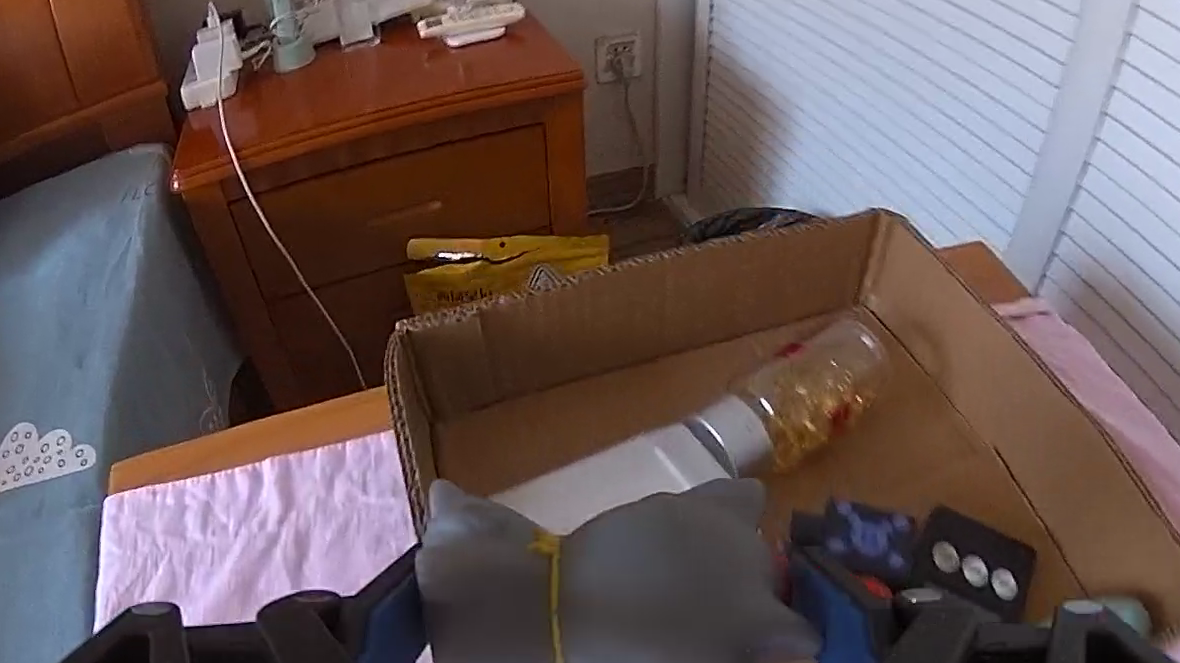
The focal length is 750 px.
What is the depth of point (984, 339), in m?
0.308
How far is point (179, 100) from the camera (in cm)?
80.9
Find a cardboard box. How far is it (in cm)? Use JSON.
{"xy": [508, 389], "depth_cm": 34.4}
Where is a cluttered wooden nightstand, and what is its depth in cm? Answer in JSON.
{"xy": [364, 150], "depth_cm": 75.6}
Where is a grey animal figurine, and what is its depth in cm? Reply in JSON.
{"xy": [658, 606], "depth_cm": 12.3}
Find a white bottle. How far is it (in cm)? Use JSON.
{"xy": [353, 5], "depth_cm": 84.4}
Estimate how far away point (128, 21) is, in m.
0.688
